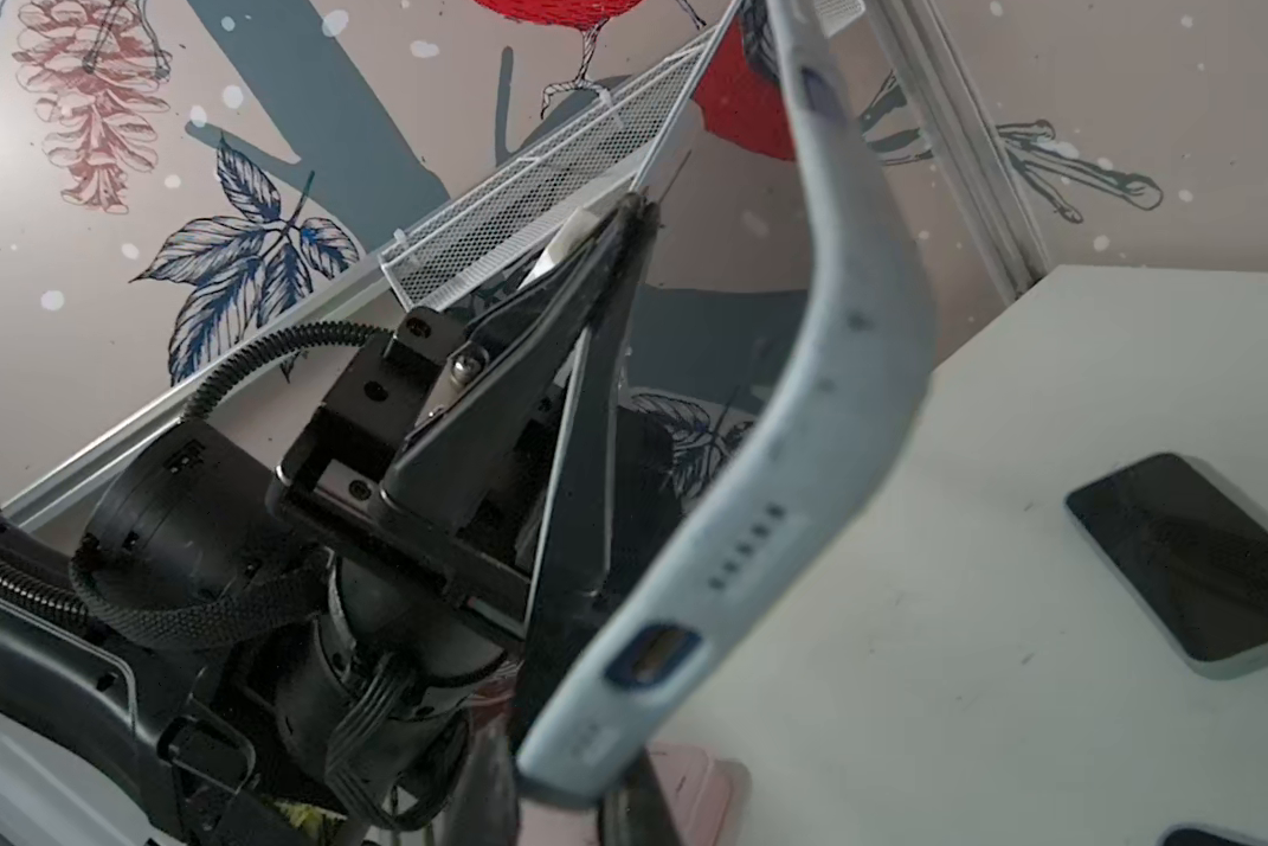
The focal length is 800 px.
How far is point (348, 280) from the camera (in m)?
0.672
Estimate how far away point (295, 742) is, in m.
0.252
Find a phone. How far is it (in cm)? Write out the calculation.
Location: (1230, 591)
Edges: (1149, 610), (1259, 524)
Span in the image = √((1259 - 1149)² + (610 - 524)²) = 140 px
True span ≈ 7.5 cm
Depth = focal length × true span / span in the image = 800 × 7.5 / 140 = 42.9 cm
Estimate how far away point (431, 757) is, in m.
0.247
